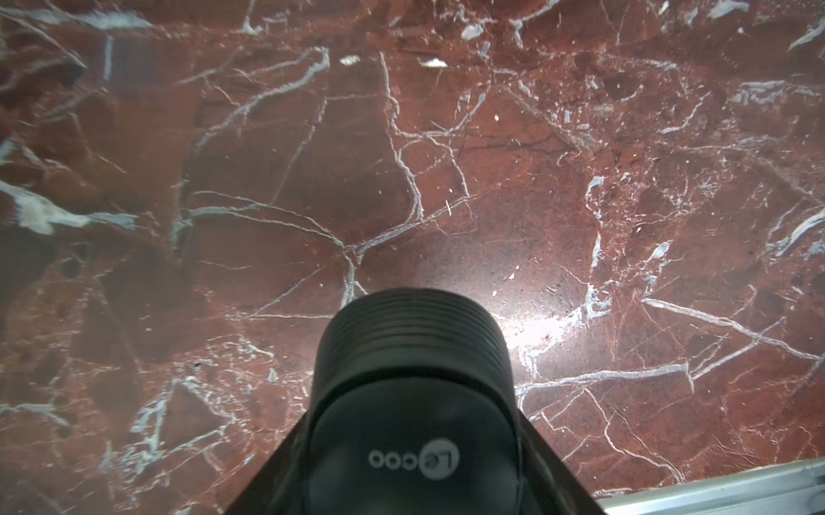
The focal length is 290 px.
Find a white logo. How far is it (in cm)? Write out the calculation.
Location: (436, 460)
Opposite edges: (387, 468), (459, 455)
Size in pixels = √((459 - 387)² + (468 - 455)²) = 73 px
Actual size ≈ 1.6 cm
Distance from the camera = focal length × actual size / size in pixels = 290 × 1.6 / 73 = 6.4 cm
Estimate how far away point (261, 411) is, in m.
0.193
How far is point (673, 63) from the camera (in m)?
0.178
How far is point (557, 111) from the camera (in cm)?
17.8
